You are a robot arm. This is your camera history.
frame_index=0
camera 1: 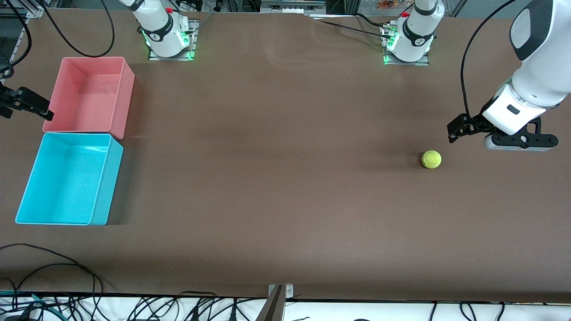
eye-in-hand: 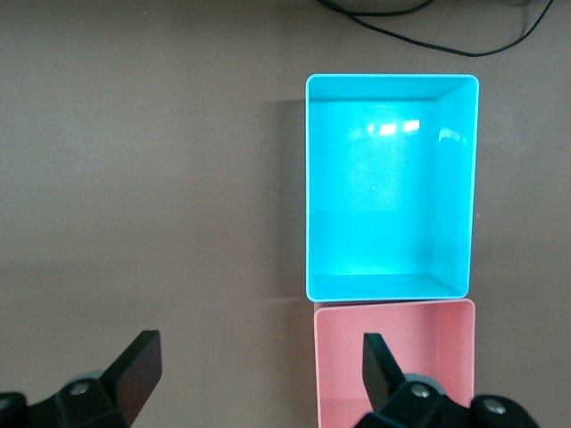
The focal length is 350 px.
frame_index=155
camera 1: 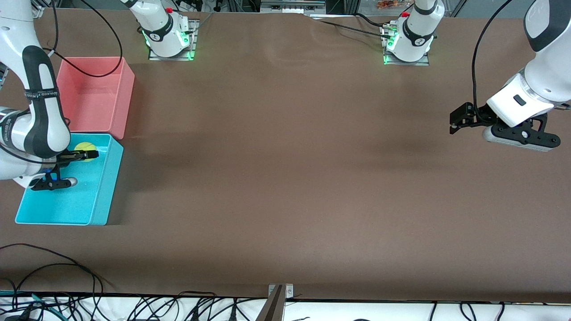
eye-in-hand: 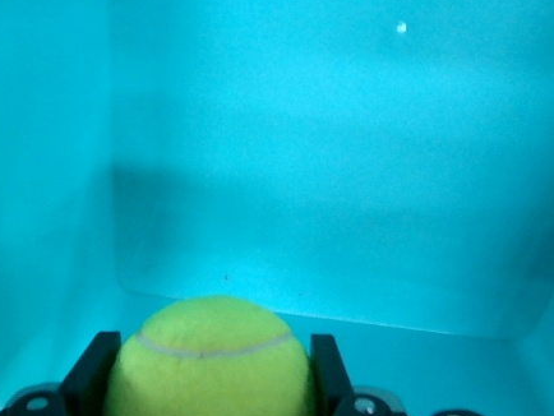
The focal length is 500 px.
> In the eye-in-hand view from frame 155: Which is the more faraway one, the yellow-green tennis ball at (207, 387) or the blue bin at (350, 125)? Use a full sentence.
Of the yellow-green tennis ball at (207, 387) and the blue bin at (350, 125), the more remote from the camera is the blue bin.
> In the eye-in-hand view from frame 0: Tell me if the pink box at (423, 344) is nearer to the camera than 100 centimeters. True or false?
true
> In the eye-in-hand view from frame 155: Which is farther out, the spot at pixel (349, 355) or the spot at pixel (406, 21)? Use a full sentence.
When the spot at pixel (349, 355) and the spot at pixel (406, 21) are compared by camera distance, the farther is the spot at pixel (349, 355).
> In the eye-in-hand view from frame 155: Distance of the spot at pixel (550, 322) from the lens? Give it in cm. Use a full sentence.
The depth at the spot at pixel (550, 322) is 25.6 centimeters.
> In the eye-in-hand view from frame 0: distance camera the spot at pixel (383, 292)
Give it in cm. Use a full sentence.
The range from the camera to the spot at pixel (383, 292) is 52.3 centimeters.
